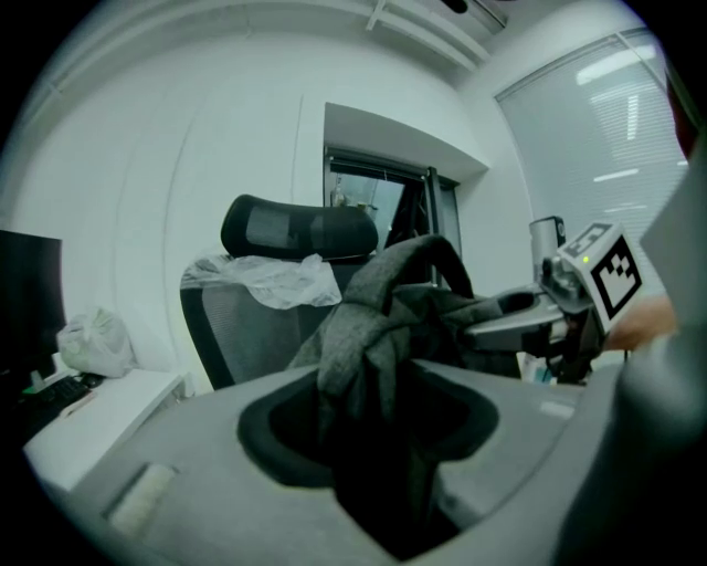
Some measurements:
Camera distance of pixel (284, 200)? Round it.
21in
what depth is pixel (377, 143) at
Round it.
34in
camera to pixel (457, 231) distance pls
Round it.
55in
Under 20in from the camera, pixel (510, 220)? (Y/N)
N
